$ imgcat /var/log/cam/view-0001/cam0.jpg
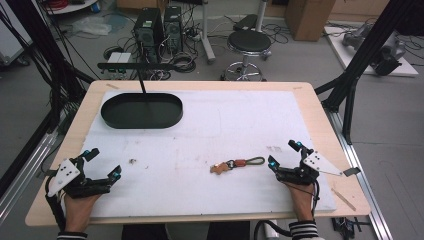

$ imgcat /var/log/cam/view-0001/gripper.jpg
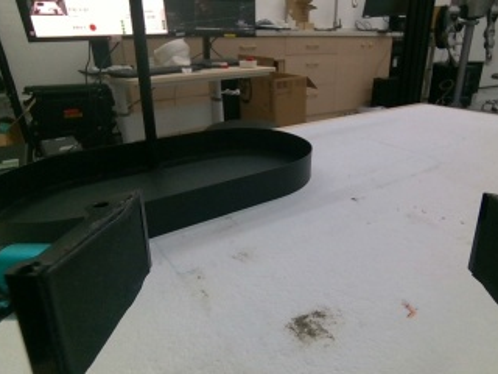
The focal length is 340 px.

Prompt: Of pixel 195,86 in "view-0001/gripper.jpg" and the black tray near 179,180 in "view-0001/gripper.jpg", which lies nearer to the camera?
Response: the black tray near 179,180 in "view-0001/gripper.jpg"

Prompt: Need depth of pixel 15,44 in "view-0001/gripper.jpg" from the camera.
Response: 8.3 feet

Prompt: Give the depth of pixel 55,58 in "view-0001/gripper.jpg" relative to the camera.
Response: 8.8 feet

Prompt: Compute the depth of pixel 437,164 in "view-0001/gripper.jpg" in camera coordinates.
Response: 1.2 feet

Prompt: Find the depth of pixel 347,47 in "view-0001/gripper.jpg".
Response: 10.1 feet

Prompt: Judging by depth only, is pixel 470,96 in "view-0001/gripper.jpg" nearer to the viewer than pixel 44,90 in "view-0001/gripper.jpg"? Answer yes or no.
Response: no

